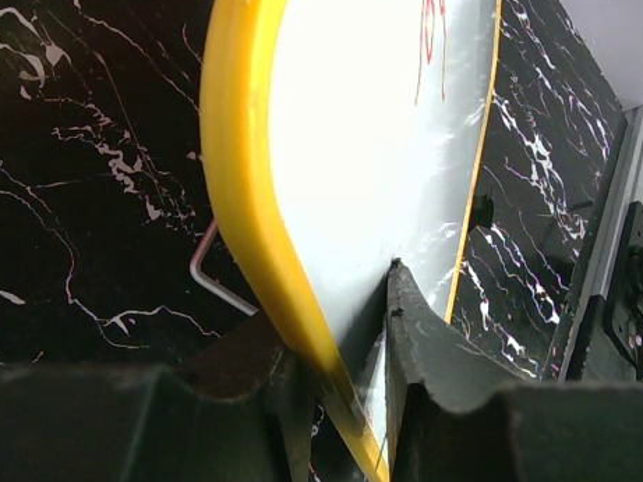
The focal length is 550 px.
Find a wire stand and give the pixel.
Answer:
[198,266]

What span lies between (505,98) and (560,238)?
137mm

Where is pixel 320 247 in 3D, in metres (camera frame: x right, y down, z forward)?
(0.000, 0.001, 0.095)

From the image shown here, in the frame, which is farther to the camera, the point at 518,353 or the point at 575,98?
the point at 575,98

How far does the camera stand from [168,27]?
11.05 inches

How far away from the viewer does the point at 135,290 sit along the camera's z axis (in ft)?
0.787

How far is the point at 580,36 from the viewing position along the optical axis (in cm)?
63.6

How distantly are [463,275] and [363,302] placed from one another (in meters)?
0.271

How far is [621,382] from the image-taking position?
18.51 inches

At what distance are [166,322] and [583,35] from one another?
685 millimetres

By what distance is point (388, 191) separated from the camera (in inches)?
5.44

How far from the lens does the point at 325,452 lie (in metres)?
0.277

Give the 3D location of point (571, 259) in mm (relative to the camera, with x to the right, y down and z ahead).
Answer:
(227, 17, 482)

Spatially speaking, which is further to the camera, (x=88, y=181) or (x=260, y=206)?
(x=88, y=181)

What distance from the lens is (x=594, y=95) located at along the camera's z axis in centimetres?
62.1

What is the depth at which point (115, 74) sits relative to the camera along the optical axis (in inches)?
10.13

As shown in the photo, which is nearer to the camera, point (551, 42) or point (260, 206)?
point (260, 206)

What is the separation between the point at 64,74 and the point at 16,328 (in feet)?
0.366
